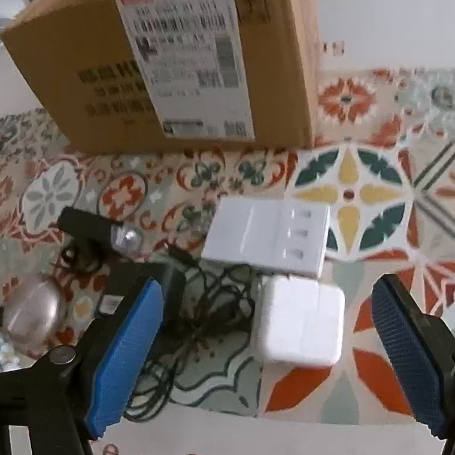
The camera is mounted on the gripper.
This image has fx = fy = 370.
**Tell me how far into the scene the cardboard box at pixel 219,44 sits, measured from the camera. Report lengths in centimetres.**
21.3 centimetres.

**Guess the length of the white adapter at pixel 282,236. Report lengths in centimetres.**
7.5 centimetres.

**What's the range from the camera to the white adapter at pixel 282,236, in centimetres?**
22.7 centimetres.

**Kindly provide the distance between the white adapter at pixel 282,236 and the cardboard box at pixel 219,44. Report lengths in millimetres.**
125 millimetres.

